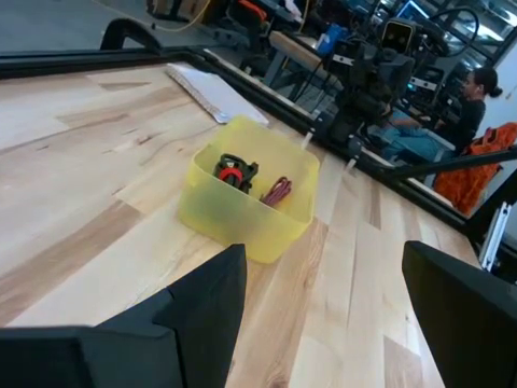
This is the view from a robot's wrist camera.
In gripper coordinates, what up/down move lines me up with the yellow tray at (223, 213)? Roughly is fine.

7 cm down.

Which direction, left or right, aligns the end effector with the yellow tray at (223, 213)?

Left.

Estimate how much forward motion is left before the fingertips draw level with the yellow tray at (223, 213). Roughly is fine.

Approximately 21 cm.

